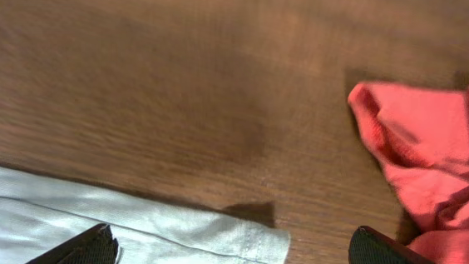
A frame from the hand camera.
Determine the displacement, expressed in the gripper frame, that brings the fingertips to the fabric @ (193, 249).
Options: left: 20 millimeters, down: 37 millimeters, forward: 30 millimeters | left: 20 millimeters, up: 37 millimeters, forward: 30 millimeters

left: 20 millimeters, down: 37 millimeters, forward: 30 millimeters

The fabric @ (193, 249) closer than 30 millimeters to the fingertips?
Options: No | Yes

No

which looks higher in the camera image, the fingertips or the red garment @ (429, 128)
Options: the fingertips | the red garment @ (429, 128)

the red garment @ (429, 128)

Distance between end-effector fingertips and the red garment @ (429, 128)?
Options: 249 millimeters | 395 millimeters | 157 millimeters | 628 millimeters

157 millimeters

